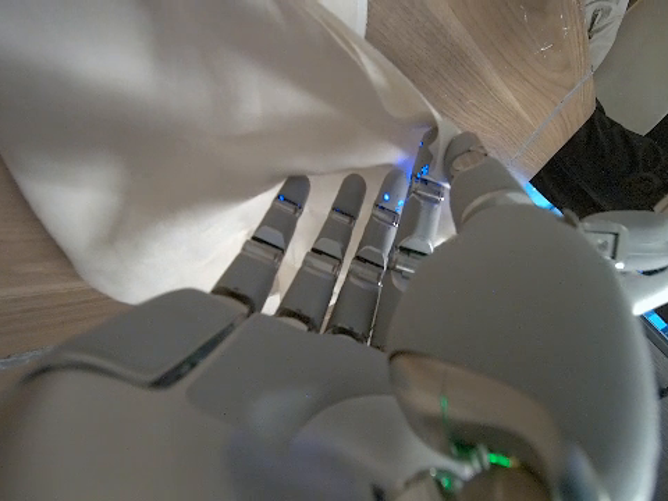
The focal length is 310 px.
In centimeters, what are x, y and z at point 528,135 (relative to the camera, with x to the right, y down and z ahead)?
(33.0, -18.0, 48.5)

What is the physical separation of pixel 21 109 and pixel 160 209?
7.6 cm

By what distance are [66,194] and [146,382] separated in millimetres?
192

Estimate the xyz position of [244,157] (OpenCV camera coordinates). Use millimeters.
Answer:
(-57, -56, 219)

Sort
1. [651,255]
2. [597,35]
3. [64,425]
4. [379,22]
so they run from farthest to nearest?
[597,35] → [379,22] → [651,255] → [64,425]

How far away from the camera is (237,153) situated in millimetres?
217

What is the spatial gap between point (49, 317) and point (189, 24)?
23.0 centimetres

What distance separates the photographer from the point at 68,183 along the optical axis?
0.198 m

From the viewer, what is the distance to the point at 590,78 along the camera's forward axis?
1.527ft

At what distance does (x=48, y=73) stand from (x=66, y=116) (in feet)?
0.061

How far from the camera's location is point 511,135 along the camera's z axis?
0.450 metres

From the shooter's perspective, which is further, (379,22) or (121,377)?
(379,22)

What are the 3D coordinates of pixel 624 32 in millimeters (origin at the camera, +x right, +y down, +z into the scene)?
(1100, -766, 1039)

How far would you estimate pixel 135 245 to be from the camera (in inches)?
9.59

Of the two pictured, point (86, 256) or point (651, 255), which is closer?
point (651, 255)

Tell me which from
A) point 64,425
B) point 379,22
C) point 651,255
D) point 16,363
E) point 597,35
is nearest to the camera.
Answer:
point 64,425

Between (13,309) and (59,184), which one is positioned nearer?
(59,184)

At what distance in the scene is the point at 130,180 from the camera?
0.207 m

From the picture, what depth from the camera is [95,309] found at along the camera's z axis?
284mm

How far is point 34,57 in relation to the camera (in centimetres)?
15.7

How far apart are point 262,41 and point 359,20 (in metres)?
0.078

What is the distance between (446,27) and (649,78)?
133.1cm

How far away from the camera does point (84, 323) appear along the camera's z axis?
0.290 meters
